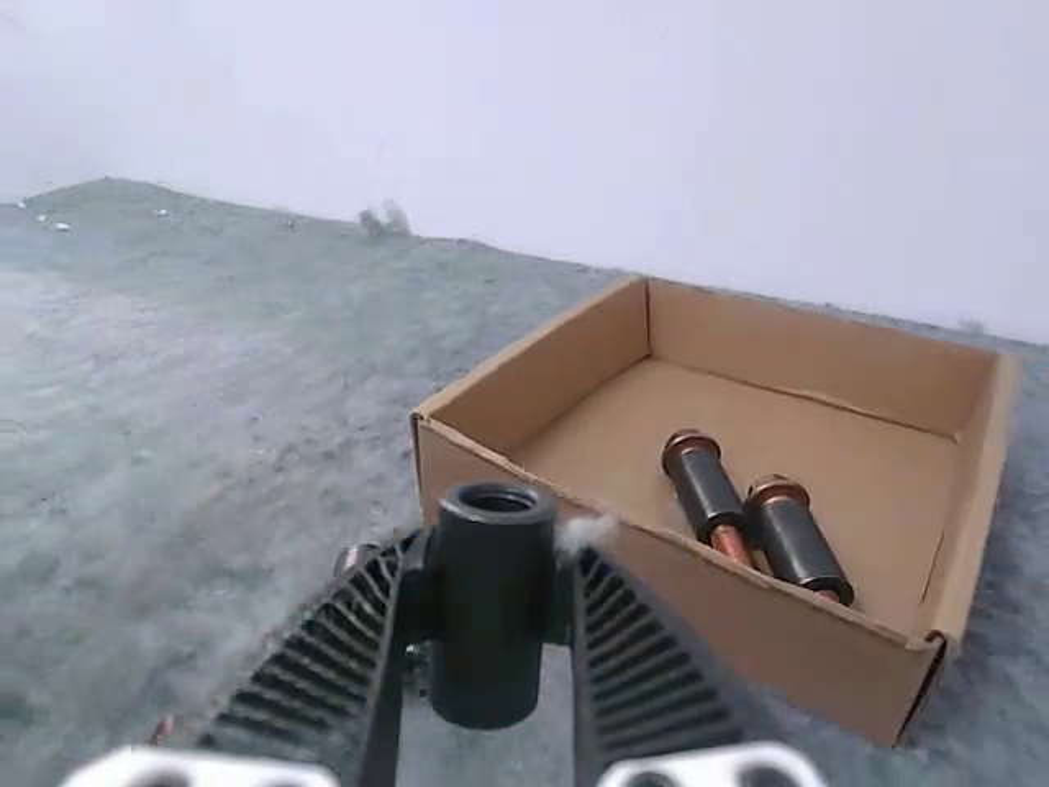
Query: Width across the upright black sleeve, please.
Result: 1.8 cm
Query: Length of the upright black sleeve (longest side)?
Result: 3.7 cm
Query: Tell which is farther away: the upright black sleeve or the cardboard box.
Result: the cardboard box
